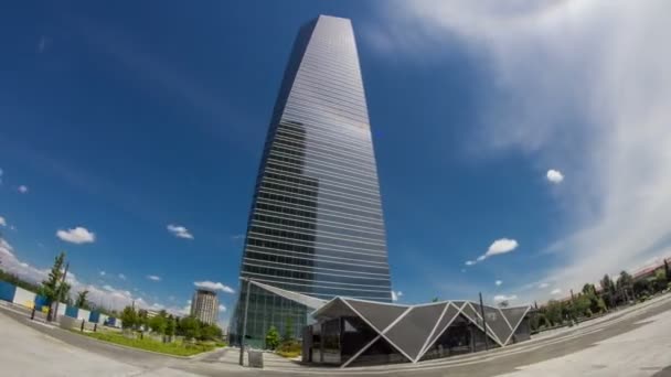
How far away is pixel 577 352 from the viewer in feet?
64.4

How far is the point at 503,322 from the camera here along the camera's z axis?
45.7 meters

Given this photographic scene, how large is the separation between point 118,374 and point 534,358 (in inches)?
943

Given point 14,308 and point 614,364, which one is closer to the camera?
point 614,364

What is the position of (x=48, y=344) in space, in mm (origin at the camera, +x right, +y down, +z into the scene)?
(-15643, 8497, 16625)

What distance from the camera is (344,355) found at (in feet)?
93.9

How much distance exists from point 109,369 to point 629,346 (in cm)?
2748

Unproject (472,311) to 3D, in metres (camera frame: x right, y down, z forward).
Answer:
(17.68, 15.83, 39.31)

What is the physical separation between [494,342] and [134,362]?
42.2 metres

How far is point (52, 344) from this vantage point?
56.0 ft

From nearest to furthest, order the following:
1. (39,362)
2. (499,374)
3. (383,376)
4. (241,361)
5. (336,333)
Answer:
(39,362) → (499,374) → (383,376) → (241,361) → (336,333)

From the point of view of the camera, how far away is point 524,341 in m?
47.3

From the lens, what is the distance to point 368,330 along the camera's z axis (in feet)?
96.3

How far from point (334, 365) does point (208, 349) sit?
2404 cm

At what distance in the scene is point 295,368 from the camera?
993 inches

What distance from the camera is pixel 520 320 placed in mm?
49469

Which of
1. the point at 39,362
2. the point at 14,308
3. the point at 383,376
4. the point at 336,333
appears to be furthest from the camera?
the point at 14,308

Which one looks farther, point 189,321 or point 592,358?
point 189,321

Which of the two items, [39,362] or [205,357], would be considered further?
[205,357]

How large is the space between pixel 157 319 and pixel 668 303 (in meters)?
97.3

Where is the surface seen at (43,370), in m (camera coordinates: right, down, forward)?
(-10.59, 6.63, 11.09)

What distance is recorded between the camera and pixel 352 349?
2873 cm

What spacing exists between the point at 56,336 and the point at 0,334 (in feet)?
24.7
